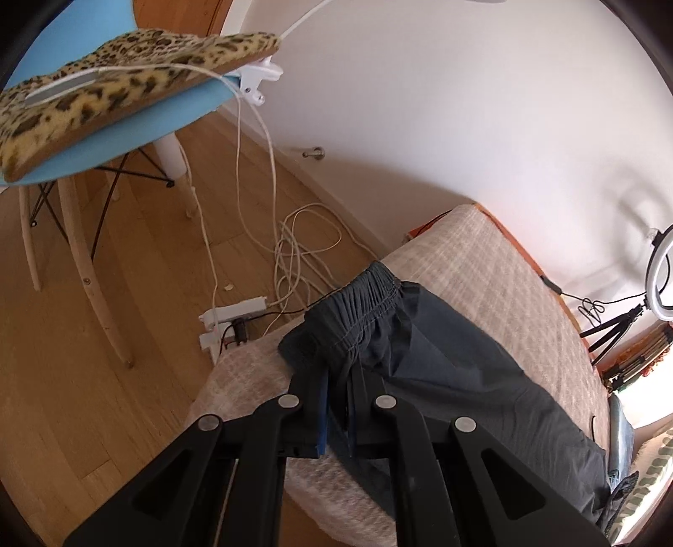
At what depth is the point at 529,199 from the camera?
443 millimetres

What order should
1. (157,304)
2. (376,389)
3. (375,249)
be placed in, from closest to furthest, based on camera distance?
(376,389), (157,304), (375,249)

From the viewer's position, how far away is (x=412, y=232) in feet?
2.228

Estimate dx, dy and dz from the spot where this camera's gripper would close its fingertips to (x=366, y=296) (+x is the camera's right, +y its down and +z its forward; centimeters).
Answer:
(2.0, -2.6, 2.9)

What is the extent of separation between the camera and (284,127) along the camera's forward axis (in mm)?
800

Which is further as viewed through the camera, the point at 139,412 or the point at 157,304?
the point at 157,304

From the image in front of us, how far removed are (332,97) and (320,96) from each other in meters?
0.045

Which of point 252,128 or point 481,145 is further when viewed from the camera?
point 252,128

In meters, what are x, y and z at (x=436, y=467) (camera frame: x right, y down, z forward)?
(0.024, 0.044, 0.047)

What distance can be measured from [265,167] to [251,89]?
1.925 feet

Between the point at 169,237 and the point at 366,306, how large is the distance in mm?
575

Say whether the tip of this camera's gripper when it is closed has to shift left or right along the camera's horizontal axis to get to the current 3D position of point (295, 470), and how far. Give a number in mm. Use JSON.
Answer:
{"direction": "left", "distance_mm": 21}

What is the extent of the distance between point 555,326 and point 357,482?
1.433ft

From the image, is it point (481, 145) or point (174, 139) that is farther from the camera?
point (481, 145)

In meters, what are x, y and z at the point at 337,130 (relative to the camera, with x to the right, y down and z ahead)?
(0.007, -0.457, 0.683)

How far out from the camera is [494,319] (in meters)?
0.251

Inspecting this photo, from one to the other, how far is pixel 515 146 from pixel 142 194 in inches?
37.70

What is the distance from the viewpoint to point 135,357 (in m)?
0.365

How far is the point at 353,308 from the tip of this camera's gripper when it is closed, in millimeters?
28

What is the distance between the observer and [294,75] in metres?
0.661

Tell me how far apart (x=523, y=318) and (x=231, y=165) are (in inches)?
35.51

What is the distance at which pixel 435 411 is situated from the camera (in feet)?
0.506

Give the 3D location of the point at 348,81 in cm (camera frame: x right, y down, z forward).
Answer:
(3.9, -57.2, 57.7)

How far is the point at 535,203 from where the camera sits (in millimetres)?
437

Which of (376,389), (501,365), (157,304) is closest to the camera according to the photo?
(376,389)

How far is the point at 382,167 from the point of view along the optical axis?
0.657 m

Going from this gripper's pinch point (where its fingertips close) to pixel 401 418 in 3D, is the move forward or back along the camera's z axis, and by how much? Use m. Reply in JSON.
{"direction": "back", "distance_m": 0.065}
